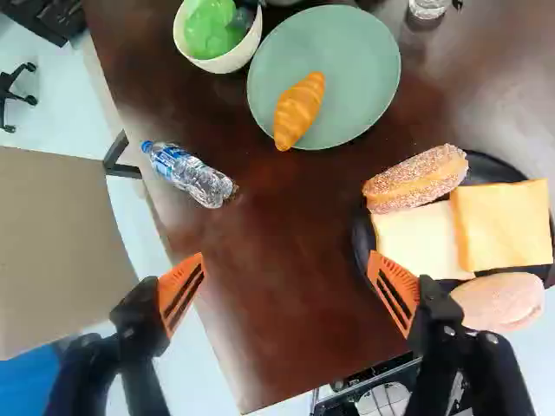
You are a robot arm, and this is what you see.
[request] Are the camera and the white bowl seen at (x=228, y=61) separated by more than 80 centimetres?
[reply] no
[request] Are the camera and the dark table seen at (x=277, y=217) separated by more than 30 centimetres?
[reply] yes
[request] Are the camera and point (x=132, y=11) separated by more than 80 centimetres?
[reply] no
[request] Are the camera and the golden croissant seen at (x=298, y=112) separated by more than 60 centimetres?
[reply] no
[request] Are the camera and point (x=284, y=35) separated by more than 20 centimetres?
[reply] yes
